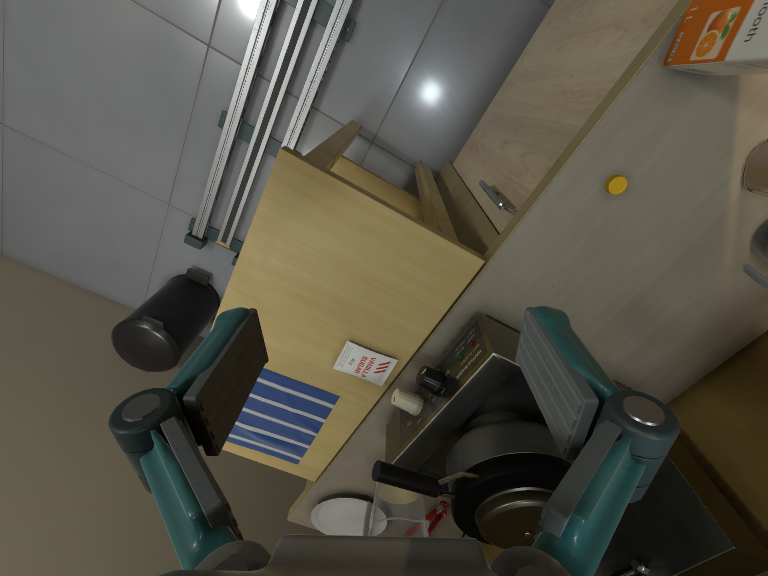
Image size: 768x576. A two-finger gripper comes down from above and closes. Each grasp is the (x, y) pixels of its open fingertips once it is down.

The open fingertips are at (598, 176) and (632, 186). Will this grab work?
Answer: Yes

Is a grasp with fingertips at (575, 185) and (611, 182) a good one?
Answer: No

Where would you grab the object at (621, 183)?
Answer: [[603, 199], [625, 167]]

